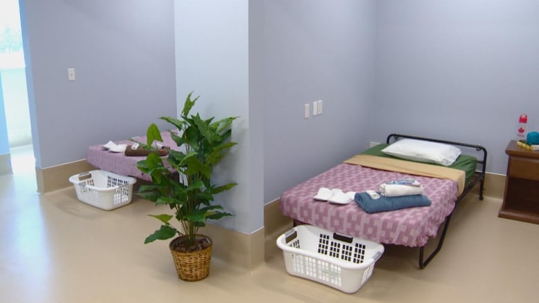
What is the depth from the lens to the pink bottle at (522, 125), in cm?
436.7
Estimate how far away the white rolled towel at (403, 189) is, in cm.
326.4
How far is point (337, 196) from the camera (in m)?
3.385
